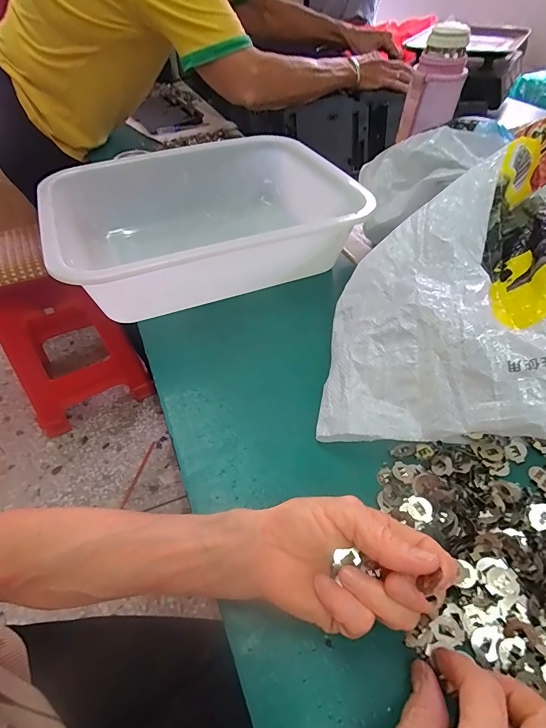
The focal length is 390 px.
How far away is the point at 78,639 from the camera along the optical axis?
38.5 centimetres

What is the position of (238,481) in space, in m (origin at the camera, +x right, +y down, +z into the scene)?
(-0.029, 0.098, 0.318)

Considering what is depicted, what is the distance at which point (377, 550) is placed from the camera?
21.1cm

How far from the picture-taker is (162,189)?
58.3 centimetres

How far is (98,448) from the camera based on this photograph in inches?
48.56

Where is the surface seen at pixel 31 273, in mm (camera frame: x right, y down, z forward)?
(-638, -235, 1007)

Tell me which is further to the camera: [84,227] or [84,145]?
[84,145]

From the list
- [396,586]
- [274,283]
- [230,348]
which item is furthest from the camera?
[274,283]

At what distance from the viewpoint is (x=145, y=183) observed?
566mm

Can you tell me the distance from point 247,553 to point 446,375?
19.5 cm

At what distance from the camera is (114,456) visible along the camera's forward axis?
1.22 m

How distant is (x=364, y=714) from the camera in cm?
21.7

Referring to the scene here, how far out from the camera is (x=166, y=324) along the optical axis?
1.508ft

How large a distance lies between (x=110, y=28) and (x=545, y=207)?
0.76m

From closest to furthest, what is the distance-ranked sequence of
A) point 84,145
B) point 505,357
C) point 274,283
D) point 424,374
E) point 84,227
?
point 505,357
point 424,374
point 274,283
point 84,227
point 84,145

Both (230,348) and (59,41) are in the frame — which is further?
(59,41)

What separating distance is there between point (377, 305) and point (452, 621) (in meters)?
0.25

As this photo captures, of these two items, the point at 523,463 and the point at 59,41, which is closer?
the point at 523,463

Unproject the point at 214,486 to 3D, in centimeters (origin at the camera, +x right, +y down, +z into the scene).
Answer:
(-4.9, 10.2, 31.5)

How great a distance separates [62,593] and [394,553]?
0.730ft

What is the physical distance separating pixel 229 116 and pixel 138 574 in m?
1.00

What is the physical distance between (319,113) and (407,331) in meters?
0.58

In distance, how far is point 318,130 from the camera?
742mm
